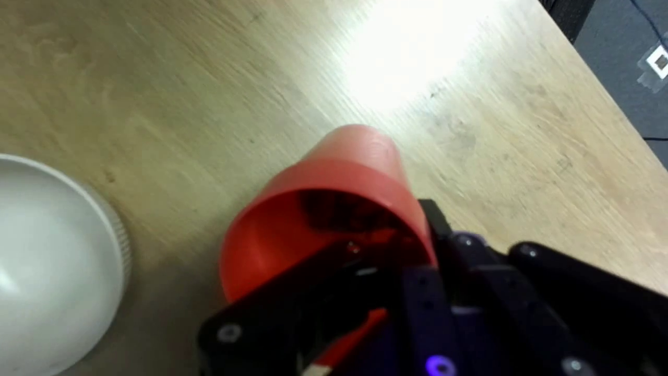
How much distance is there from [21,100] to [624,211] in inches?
19.90

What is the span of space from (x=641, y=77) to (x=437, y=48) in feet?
4.474

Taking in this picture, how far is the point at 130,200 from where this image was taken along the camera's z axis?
300mm

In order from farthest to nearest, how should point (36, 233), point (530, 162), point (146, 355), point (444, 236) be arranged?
point (530, 162), point (146, 355), point (36, 233), point (444, 236)

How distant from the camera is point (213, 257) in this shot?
0.310 meters

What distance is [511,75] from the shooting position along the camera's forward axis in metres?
0.332

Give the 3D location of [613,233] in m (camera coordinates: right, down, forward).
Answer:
(0.249, 0.040, 0.344)

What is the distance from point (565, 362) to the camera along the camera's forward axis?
70 mm

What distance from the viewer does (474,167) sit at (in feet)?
1.087

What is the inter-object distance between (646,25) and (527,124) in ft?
4.419

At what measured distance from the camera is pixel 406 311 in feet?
0.283

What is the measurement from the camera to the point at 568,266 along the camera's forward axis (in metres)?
0.112

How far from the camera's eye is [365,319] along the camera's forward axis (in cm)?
12.6

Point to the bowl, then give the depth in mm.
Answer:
(47, 271), 285 mm

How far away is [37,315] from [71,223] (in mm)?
70

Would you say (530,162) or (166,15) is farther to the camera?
(530,162)

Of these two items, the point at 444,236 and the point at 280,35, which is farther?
the point at 280,35

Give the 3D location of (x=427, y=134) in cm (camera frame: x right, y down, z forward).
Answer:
(7.7, -4.6, 32.5)
